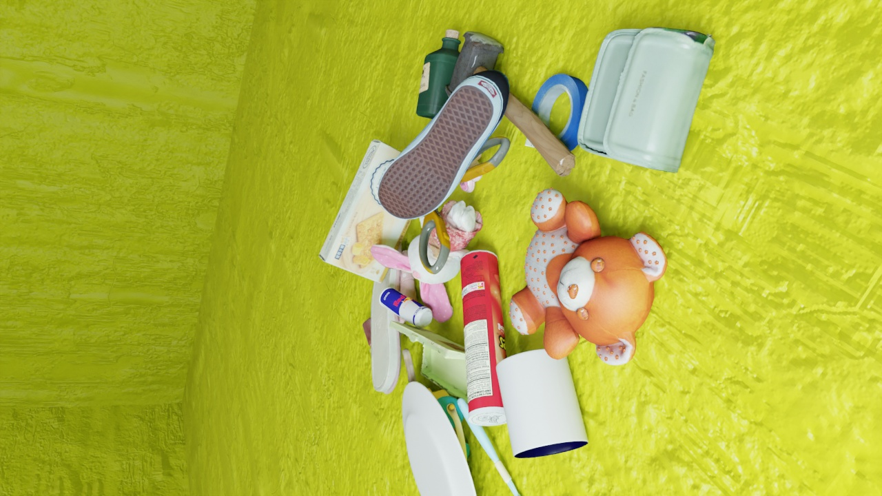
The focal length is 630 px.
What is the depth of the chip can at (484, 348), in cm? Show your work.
Edges: (479, 250), (489, 426)
Real size across the line of sight ≈ 21.7 cm
Size in the image = √((489 - 479)² + (426 - 250)²) = 176 px
Distance = focal length · real size / size in the image = 630 · 21.7 / 176 = 77.7 cm
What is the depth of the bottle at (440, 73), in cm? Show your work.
Edges: (448, 29), (425, 117)
Real size across the line of sight ≈ 13.7 cm
Size in the image = √((448 - 425)² + (117 - 29)²) = 91 px
Distance = focal length · real size / size in the image = 630 · 13.7 / 91 = 94.8 cm
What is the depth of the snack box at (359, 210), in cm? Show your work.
Edges: (399, 151), (345, 270)
Real size across the line of sight ≈ 20.9 cm
Size in the image = √((399 - 345)² + (270 - 151)²) = 131 px
Distance = focal length · real size / size in the image = 630 · 20.9 / 131 = 100.5 cm
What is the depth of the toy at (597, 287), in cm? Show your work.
Edges: (597, 218), (547, 353)
Real size across the line of sight ≈ 14.5 cm
Size in the image = √((597 - 547)² + (353 - 218)²) = 144 px
Distance = focal length · real size / size in the image = 630 · 14.5 / 144 = 63.4 cm
